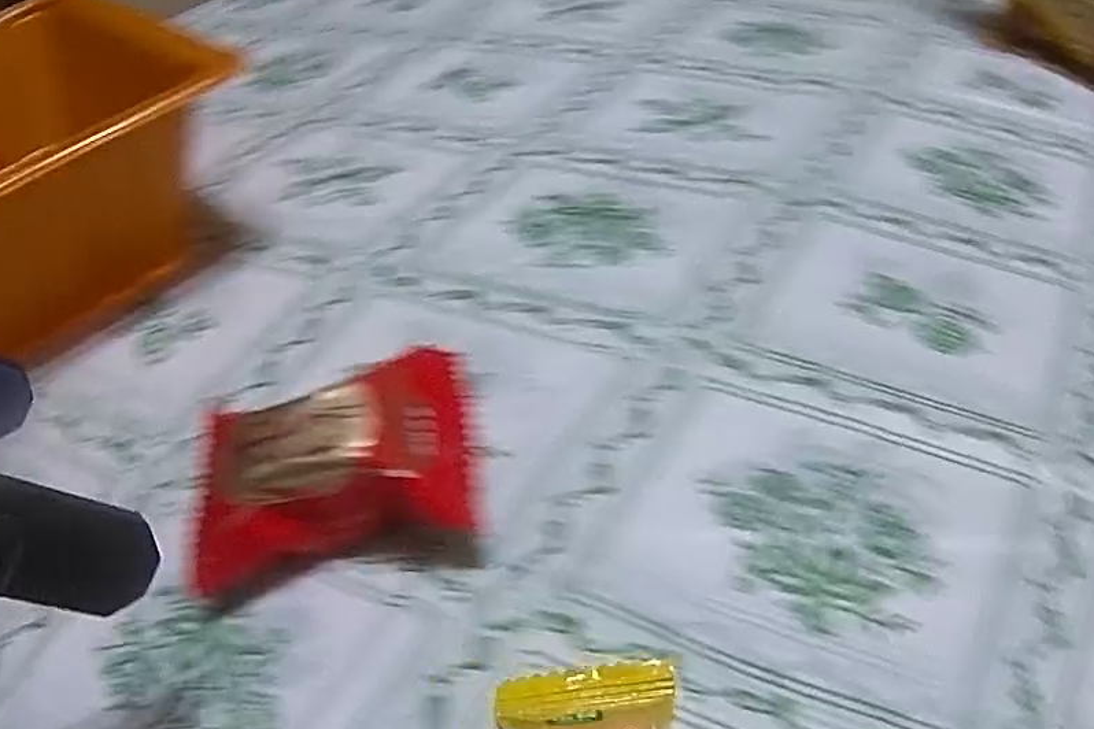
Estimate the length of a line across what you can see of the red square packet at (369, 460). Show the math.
Real size ~ 5.9 cm
Edge pixels: (201, 502), (470, 435)
Size in the image = sqrt((470 - 201)**2 + (502 - 435)**2) = 277 px
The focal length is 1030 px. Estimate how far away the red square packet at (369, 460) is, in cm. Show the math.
Distance from the camera = focal length * real size / size in the image = 1030 * 5.9 / 277 = 21.9 cm
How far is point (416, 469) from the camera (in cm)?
20.2
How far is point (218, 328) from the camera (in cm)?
27.6
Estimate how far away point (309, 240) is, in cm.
30.4
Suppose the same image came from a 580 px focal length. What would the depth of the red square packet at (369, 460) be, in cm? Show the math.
Distance from the camera = focal length * real size / size in the image = 580 * 5.9 / 277 = 12.4 cm
